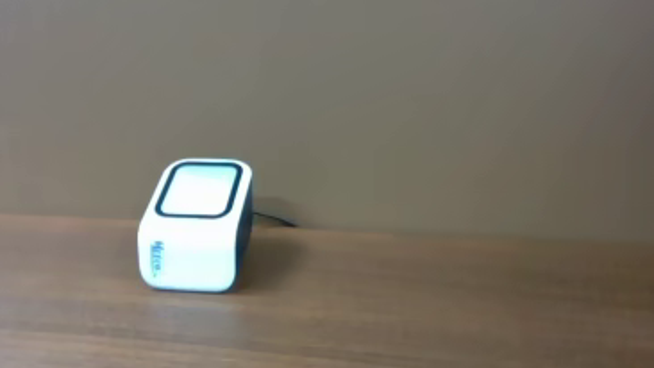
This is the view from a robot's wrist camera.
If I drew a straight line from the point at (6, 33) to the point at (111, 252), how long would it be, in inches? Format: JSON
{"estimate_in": 10.2}
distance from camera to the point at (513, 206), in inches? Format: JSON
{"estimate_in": 24.2}
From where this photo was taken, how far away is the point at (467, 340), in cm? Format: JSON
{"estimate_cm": 44.3}
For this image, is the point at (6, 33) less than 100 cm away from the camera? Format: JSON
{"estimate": true}
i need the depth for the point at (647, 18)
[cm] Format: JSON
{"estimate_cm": 54.2}
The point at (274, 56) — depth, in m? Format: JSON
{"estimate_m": 0.589}
